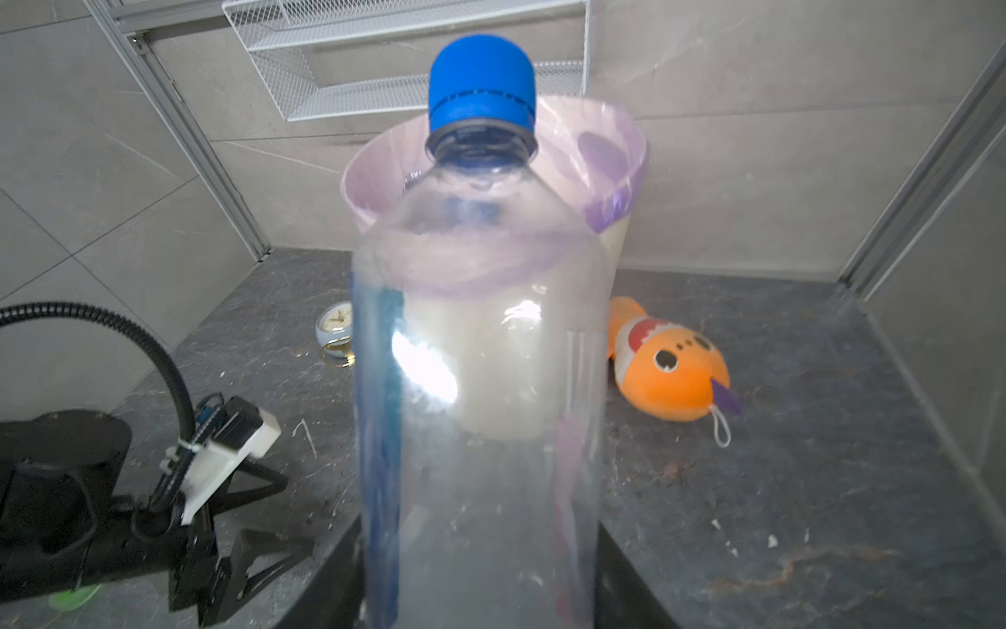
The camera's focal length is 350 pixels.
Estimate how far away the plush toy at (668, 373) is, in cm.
37.6
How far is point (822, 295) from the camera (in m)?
0.529
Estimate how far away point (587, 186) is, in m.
0.383
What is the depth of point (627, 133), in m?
0.310
